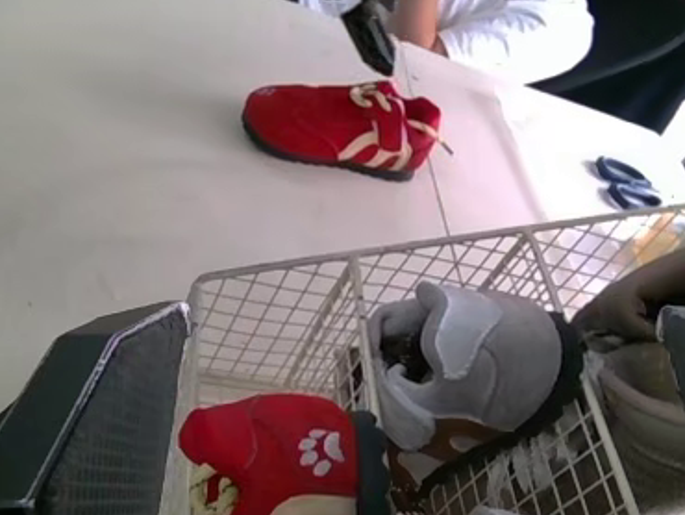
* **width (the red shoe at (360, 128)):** 6.3 cm
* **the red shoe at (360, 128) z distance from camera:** 58.7 cm
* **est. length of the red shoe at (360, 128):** 16.2 cm
